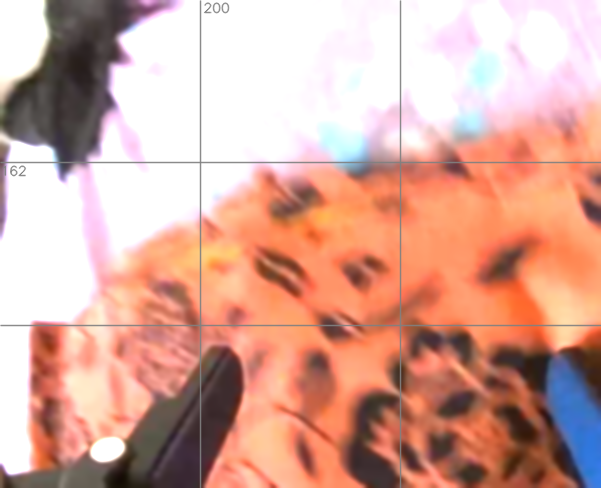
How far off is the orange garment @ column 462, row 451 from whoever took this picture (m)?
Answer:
approximately 0.125 m
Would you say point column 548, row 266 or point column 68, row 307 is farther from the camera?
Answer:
point column 68, row 307
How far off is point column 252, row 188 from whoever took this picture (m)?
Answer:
approximately 0.245 m
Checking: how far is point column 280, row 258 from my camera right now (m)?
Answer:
approximately 0.206 m
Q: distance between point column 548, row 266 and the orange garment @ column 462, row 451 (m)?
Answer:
approximately 0.059 m
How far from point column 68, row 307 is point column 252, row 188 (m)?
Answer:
approximately 0.298 m
